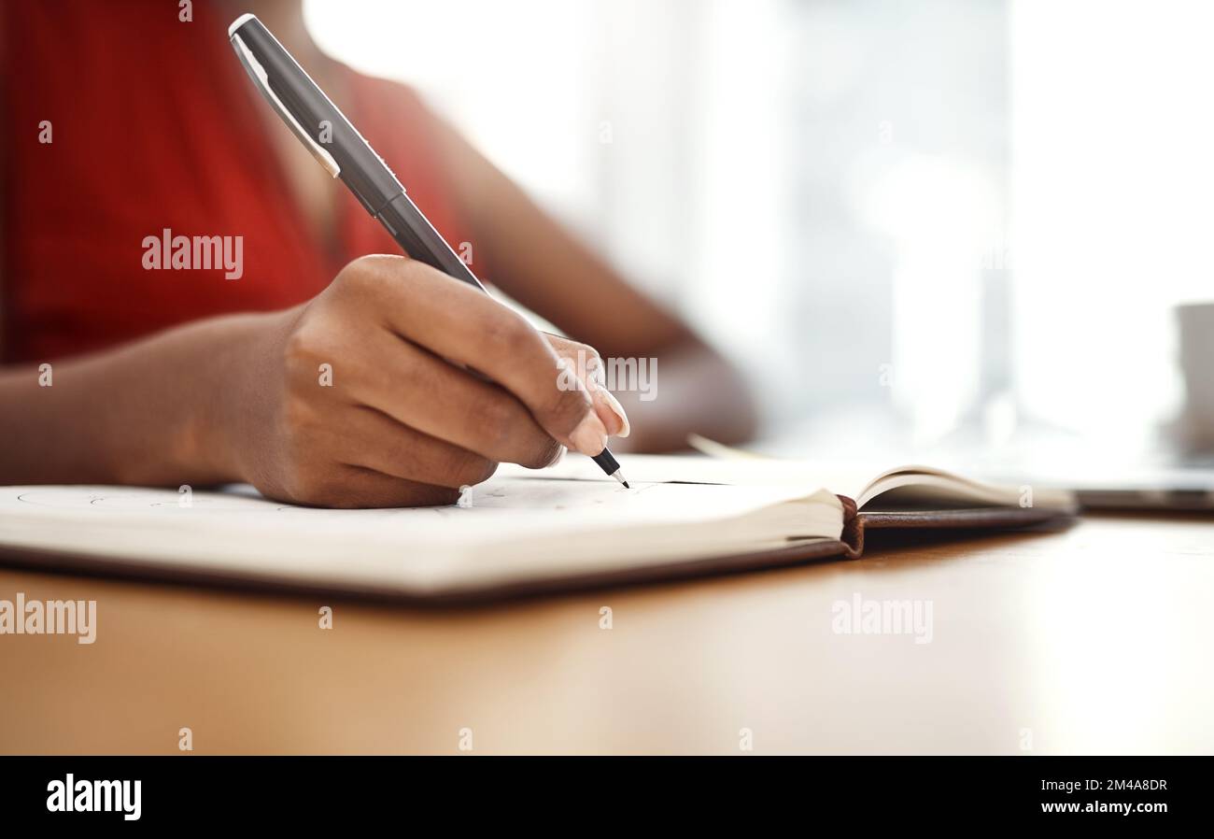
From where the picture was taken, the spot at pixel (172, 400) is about 30 cm away.
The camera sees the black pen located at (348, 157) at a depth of 26 cm.
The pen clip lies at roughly 26 cm from the camera.
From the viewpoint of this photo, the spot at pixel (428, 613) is 20 cm away.
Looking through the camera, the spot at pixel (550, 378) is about 24 cm away.
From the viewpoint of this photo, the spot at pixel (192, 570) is 22 cm away.
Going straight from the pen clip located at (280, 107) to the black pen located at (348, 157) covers 2 cm.
